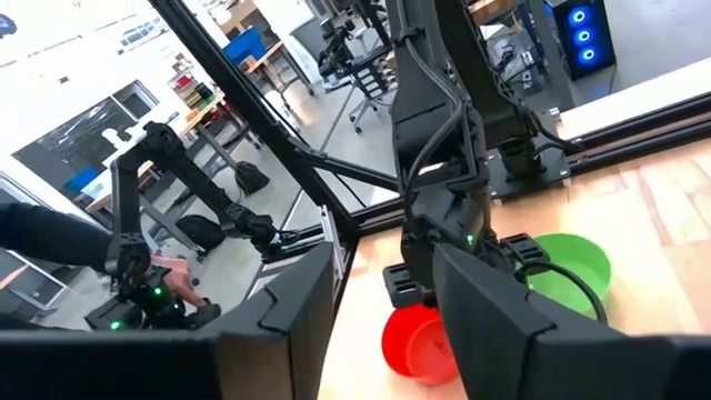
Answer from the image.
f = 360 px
Distance between point x=411, y=246 and point x=227, y=260 please
1) 10.4 feet
2) 6.7 feet
3) 4.3 feet
=> 1
Which would the camera see as farther away: point x=411, y=246 or point x=486, y=292?
1) point x=486, y=292
2) point x=411, y=246
=> 2
Point x=227, y=260 nearer to the lens than point x=590, y=55?
1) No
2) Yes
=> 1
What's the distance from my viewpoint to point x=226, y=296?
1) 5.0 feet
2) 8.9 feet
=> 2
What's the distance to point x=247, y=37 from the camera position?
1) 11.2 feet
2) 16.1 feet
=> 2
please estimate depth for point x=693, y=156
1) 1.5 feet
2) 1.1 feet
3) 2.2 feet
4) 3.2 feet
=> 1
